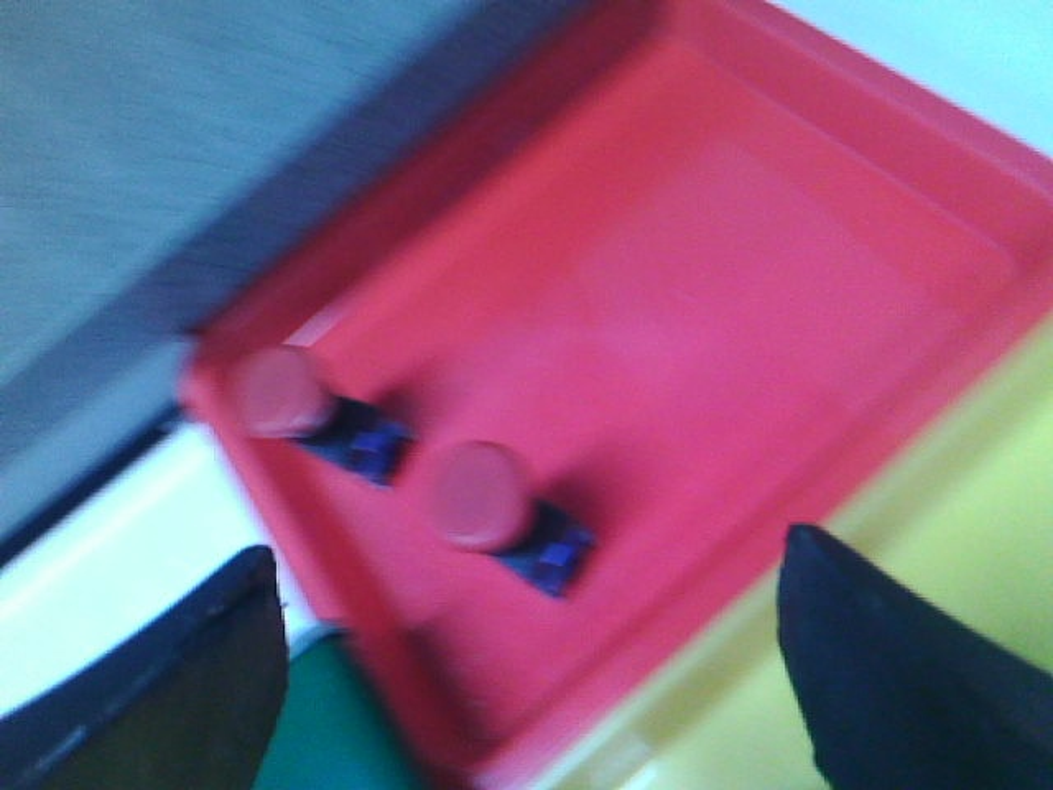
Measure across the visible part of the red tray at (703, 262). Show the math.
True size ~ 31.5 cm
Edges: (313, 601), (907, 83)
Apparent size = sqrt((907 - 313)**2 + (601 - 83)**2) = 788 px
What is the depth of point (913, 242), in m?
0.34
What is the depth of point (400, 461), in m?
0.37
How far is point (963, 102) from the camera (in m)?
0.35
